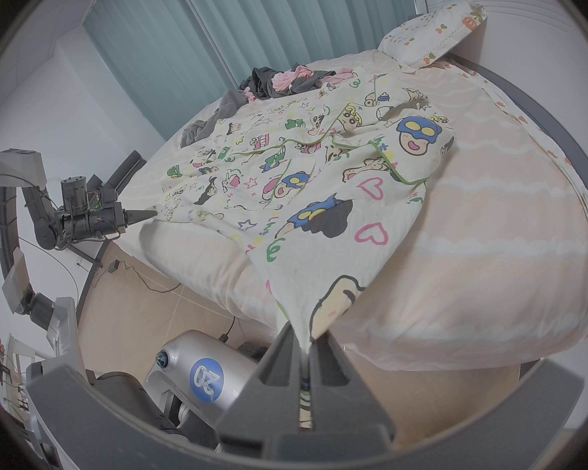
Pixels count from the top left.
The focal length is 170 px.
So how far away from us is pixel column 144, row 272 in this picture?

100.4 cm.

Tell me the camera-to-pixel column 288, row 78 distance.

43.5 cm.

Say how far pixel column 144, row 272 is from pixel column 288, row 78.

142.4 cm.

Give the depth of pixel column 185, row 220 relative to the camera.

26.9 cm.

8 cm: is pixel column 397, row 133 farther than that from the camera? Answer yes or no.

Yes.

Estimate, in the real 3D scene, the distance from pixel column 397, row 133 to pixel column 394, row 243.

11.9 cm.

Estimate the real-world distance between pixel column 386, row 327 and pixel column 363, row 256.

7.5 cm.

